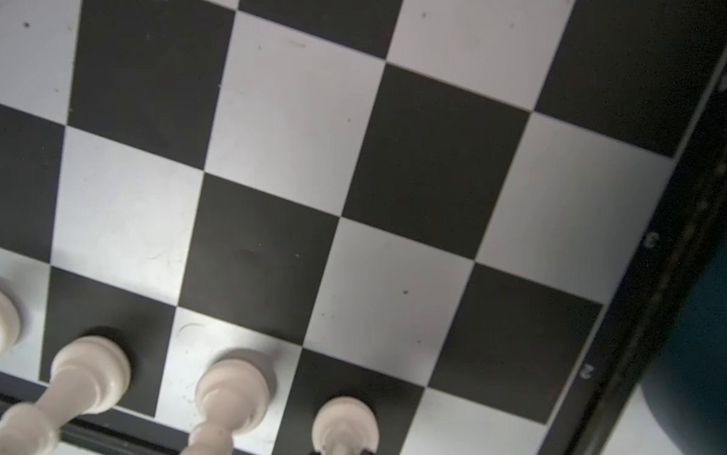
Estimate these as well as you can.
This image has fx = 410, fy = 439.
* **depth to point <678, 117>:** 10.0 cm
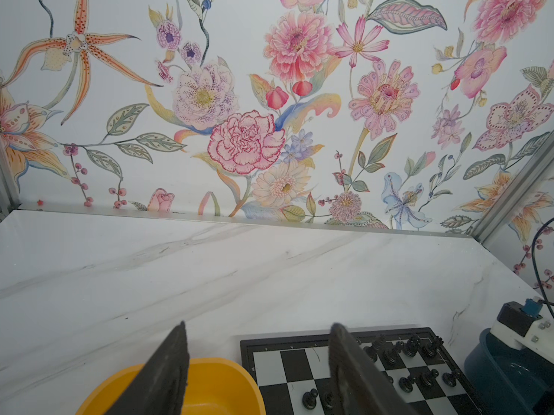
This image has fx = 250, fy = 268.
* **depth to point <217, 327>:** 36.0 cm
